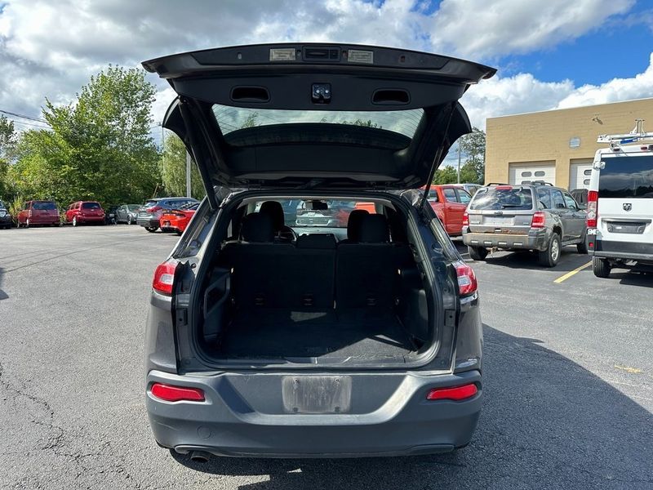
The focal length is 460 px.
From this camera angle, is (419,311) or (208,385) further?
(419,311)

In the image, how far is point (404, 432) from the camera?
2.13m

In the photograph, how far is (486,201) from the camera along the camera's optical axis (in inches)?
398

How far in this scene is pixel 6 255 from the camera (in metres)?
12.3

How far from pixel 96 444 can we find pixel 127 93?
41.5m

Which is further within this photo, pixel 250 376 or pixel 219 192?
pixel 219 192

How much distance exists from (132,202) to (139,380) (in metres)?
37.5

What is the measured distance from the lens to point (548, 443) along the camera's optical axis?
295 cm

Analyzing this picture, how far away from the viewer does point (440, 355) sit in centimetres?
232

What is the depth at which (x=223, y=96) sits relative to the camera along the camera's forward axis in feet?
7.79

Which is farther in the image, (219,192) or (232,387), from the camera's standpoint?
(219,192)

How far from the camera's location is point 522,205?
31.8 feet

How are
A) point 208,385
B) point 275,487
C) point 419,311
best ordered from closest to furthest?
point 208,385, point 275,487, point 419,311

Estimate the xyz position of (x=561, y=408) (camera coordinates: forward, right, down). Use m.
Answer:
(3.42, 1.75, 1.22)

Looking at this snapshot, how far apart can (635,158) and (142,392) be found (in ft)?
27.0

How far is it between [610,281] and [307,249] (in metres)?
7.20

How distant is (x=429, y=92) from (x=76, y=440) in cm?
302

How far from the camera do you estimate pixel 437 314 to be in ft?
7.92

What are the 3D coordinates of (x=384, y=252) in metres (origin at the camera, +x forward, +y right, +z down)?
(3.70, 0.46, 0.06)

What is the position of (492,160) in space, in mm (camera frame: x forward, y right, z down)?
(28562, 10326, -5252)

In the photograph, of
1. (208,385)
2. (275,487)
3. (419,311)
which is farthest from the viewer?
(419,311)

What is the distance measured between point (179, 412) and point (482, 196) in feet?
30.6

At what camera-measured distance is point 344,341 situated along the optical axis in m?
3.08
